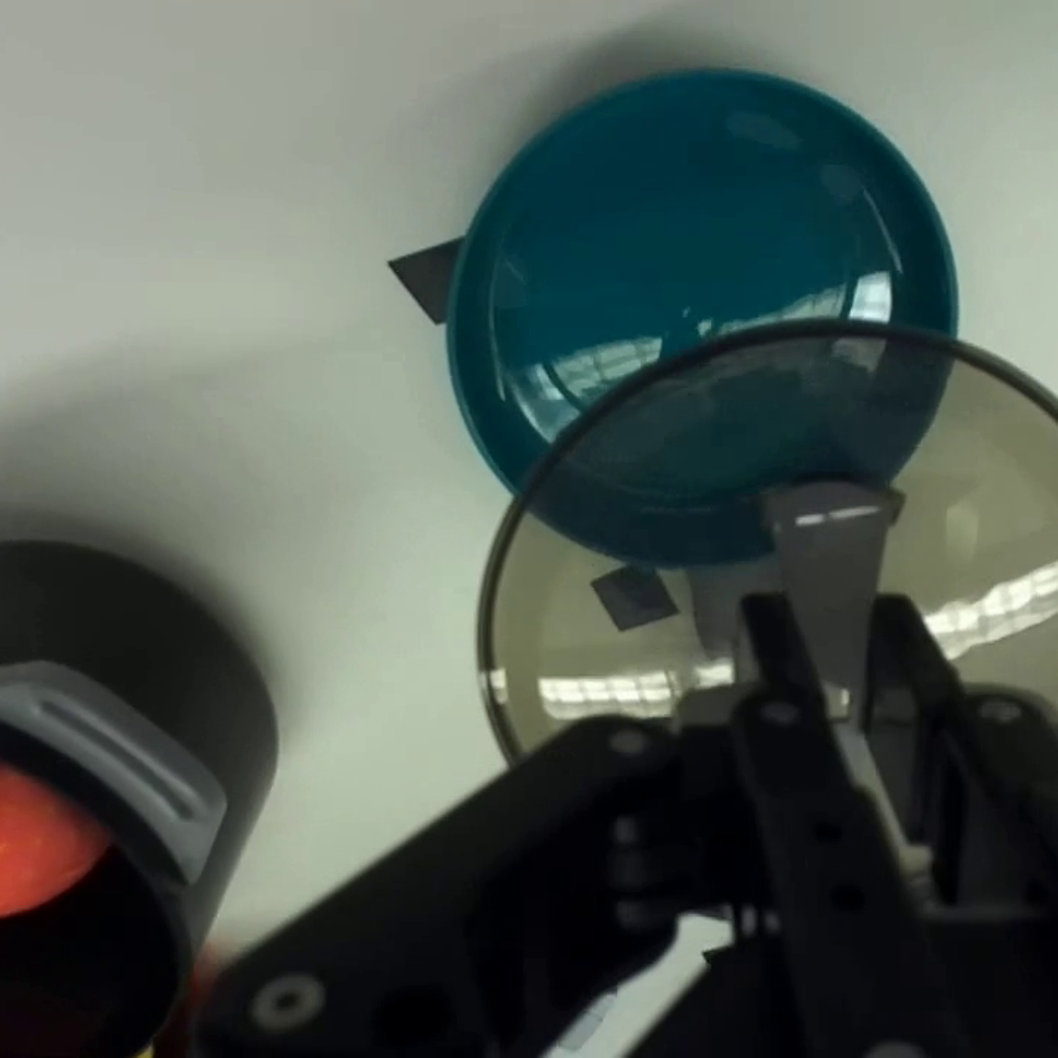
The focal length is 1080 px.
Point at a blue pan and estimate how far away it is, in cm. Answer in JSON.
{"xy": [691, 204], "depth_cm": 24.5}
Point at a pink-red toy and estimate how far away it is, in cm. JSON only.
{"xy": [0, 839], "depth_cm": 26.8}
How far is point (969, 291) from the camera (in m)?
0.263
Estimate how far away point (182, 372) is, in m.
0.267
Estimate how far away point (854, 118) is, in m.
0.224
